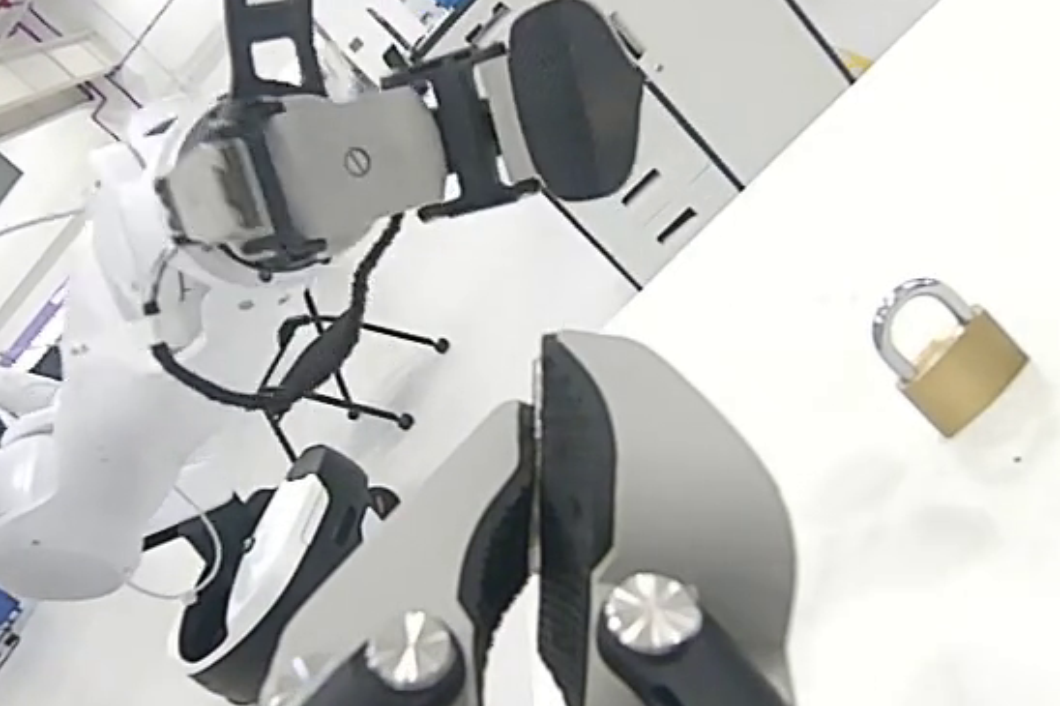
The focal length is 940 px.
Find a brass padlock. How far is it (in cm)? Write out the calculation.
Position in the image: (966, 368)
Endpoints: (902, 387), (980, 310)
Size in pixels = sqrt((980 - 902)^2 + (387 - 310)^2) = 110 px
Physical size: about 4.2 cm
Depth = focal length * physical size / size in pixels = 940 * 4.2 / 110 = 35.9 cm
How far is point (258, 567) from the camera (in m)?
1.857
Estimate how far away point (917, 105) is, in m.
0.554
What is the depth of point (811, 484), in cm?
41.2
